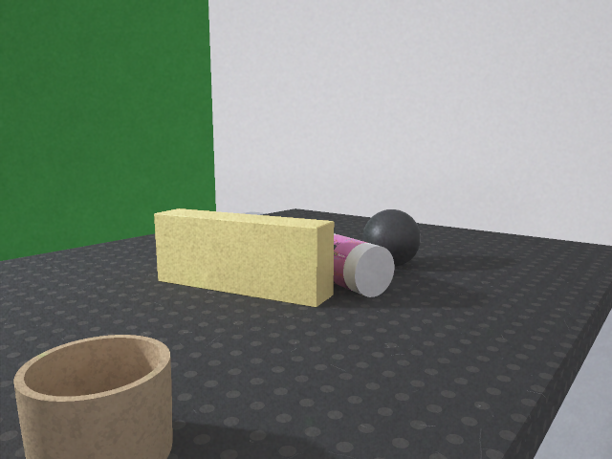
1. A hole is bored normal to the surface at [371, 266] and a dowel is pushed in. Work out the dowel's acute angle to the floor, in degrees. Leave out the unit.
0
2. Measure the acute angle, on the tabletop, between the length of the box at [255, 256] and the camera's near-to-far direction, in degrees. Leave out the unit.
64
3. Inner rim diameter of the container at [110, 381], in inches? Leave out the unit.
2.0
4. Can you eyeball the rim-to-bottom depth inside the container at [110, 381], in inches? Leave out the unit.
1.3
